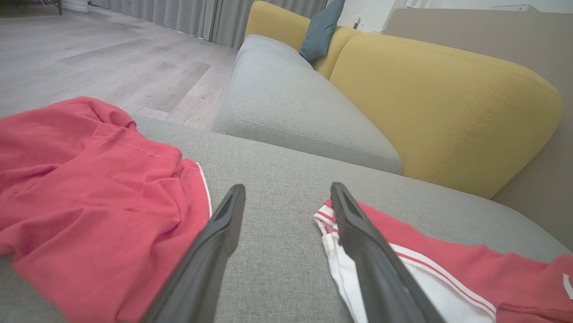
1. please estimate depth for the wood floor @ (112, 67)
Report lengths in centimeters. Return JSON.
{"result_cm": 132.4}
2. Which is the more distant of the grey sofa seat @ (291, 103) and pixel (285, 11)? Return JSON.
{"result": "pixel (285, 11)"}
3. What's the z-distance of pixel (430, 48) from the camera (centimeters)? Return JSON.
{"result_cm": 75.7}
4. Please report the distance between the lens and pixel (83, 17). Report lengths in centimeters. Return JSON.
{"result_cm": 209.1}
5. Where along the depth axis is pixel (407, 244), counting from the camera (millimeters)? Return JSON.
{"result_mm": 216}
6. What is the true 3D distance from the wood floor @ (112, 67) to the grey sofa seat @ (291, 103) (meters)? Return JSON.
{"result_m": 1.389}
